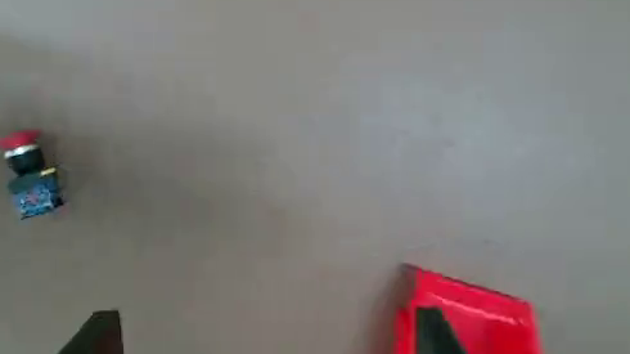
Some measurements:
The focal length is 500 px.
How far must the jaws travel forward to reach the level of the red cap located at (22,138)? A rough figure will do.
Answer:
12 inches
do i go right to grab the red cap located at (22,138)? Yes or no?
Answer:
No
